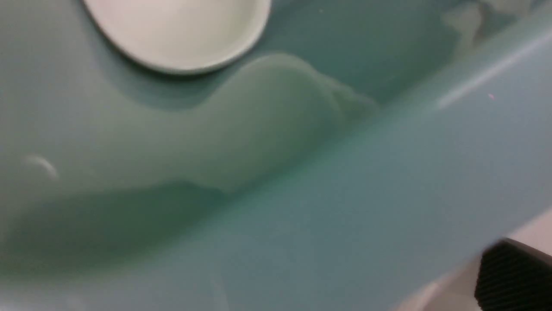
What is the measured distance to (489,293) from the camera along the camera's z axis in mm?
110

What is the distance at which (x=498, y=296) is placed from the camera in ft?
0.348

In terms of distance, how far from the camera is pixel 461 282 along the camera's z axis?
0.120 meters

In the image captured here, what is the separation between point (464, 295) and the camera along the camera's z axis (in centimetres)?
12.2
